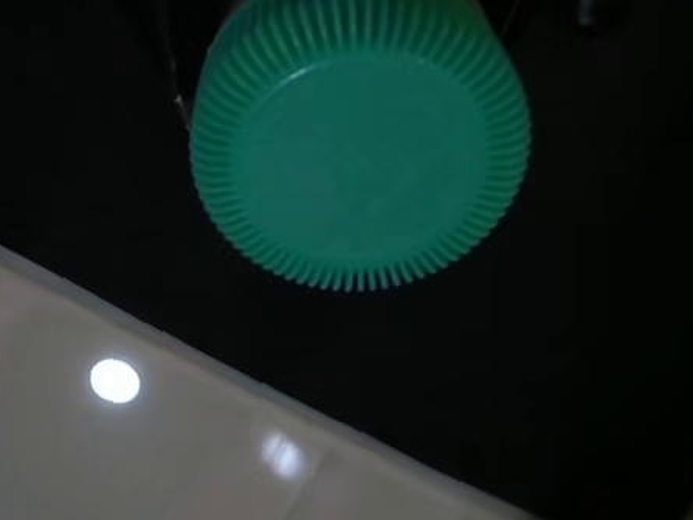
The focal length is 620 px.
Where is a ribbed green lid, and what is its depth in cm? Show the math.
Pixel: (360, 143)
Edges: (193, 122), (527, 122)
Size in pixels = 527 - 193 = 334 px
True size ~ 3.7 cm
Distance from the camera = focal length * true size / size in pixels = 620 * 3.7 / 334 = 6.9 cm
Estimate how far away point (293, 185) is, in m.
0.069
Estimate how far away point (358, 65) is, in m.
0.063
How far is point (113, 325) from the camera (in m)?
0.643
